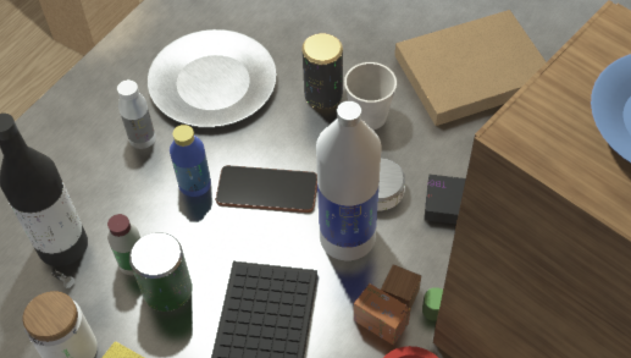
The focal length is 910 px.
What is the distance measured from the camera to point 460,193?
142.0 centimetres

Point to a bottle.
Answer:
(189,163)

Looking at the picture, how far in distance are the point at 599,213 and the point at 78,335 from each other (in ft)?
2.374

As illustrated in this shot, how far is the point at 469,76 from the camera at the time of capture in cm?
155.0

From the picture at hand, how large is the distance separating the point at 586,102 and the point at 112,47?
976 mm

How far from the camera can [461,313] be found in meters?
1.177

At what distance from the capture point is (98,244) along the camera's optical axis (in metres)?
1.415

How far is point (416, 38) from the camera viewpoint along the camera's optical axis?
1.602 m

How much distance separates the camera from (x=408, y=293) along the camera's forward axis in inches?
51.25

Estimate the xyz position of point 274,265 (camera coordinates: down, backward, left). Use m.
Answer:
(0.131, -1.371, 0.062)

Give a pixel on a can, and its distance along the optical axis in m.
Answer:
[322, 71], 1.474 m

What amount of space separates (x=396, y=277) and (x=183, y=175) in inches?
14.41

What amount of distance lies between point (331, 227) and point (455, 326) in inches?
9.31

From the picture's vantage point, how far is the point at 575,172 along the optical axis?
87.5 centimetres

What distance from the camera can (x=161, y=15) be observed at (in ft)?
5.543

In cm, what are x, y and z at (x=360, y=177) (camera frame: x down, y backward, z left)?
(-0.2, -120.9, -6.0)
